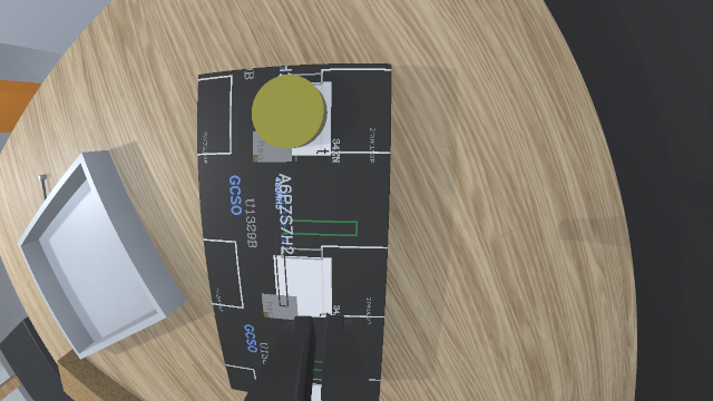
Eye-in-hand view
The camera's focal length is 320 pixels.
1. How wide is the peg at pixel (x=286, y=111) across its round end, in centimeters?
3.2 cm
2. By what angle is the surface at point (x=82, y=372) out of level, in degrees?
90°
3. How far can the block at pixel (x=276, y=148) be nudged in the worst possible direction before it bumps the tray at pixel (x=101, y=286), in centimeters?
3.6 cm
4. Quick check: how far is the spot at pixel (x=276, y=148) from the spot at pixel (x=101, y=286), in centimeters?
19.4 cm
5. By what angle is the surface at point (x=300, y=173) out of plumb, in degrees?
90°
